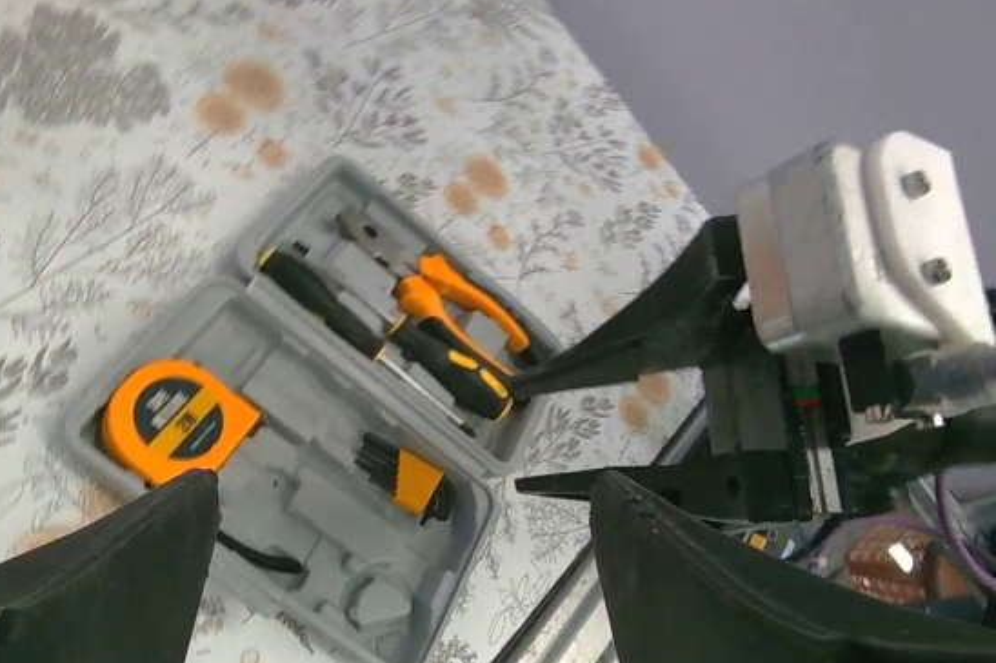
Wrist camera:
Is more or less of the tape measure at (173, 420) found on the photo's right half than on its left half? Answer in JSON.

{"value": "less"}

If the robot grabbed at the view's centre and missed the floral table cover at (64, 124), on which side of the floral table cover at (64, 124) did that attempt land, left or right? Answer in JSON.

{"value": "right"}

